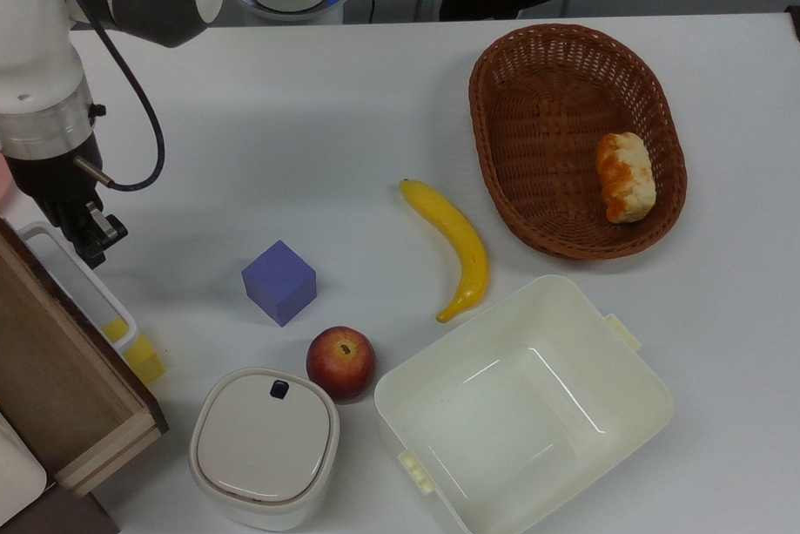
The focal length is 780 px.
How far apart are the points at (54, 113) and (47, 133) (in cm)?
1.8
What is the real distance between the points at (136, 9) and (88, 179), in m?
0.16
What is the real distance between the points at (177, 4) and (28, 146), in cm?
15.8
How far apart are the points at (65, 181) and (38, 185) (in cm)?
2.2
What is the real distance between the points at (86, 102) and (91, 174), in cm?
7.1
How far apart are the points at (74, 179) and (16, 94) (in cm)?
10.0
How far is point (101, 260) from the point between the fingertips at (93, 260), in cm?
1.8
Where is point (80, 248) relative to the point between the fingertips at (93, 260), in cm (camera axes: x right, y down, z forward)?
0.1, -0.8, -3.9
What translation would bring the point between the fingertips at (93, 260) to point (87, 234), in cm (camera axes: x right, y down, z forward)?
0.9, -2.1, -4.5
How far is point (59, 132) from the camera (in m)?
0.59
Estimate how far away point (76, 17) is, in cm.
59.4
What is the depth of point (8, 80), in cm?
54.3
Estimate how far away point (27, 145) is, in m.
0.59
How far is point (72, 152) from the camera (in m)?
0.64
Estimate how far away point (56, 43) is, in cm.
54.3
